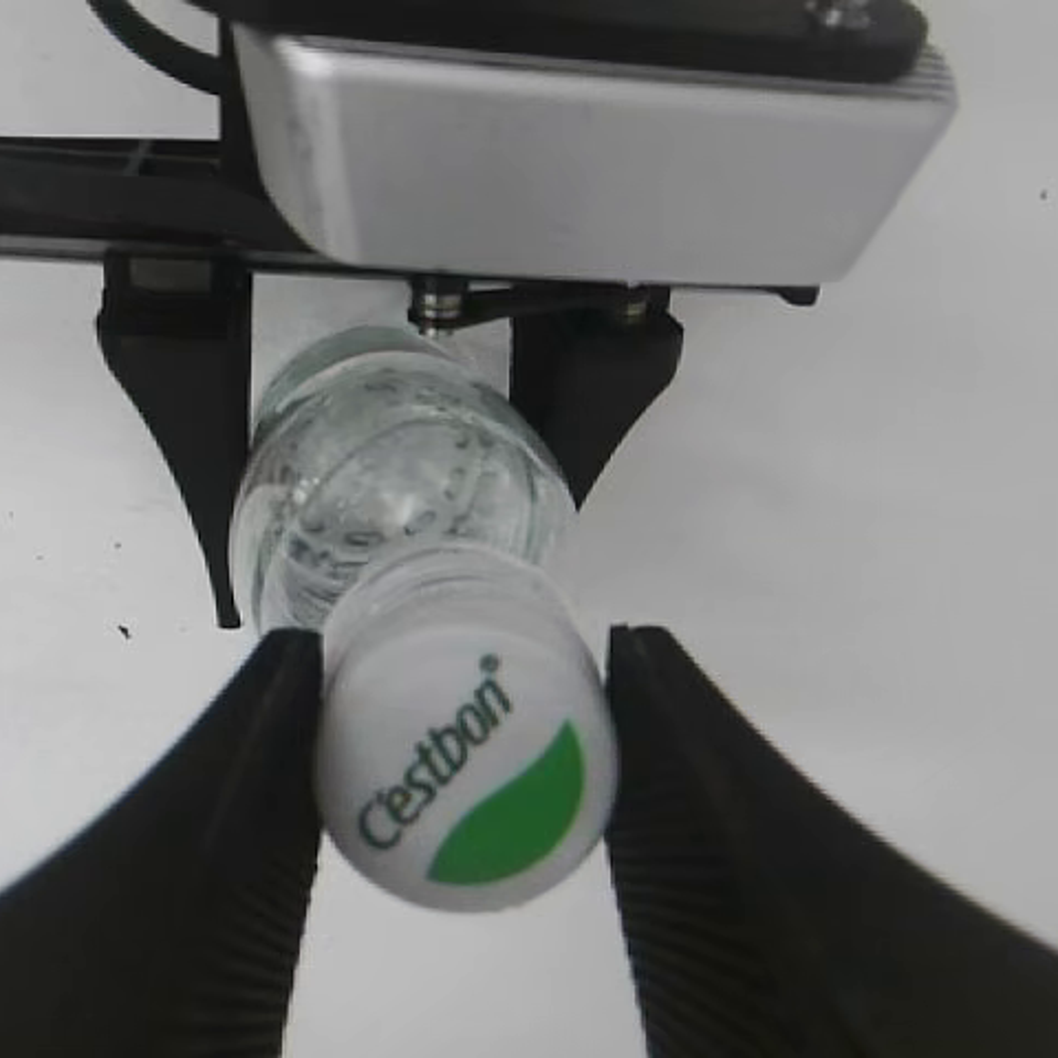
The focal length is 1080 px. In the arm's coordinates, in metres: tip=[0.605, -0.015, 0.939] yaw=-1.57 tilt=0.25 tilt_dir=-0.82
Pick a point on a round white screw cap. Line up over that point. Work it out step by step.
Round white screw cap: pixel (461, 761)
Going straight down, the gripper lands at: (469, 715)
Error right in the image: about -0.004 m
Error up in the image: about 0.002 m
Image right, in the arm's axes = (cos(yaw), sin(yaw)) = (cos(-1.57), sin(-1.57)) = (0.001, -1.000)
Image up, in the arm's axes = (-sin(yaw), cos(yaw)) = (1.000, 0.001)
Move = error right * image right + error up * image up = -0.004 * (0.001, -1.000) + 0.002 * (1.000, 0.001) = (0.002, 0.004) m
Goal = tip + move = (0.605, -0.015) + (0.002, 0.004) = (0.607, -0.011) m
Length of the move = sqrt(0.002^2 + 0.004^2) = 0.004 m
Lined up to begin with (within 0.02 m)? 0.004 < 0.02, so yes
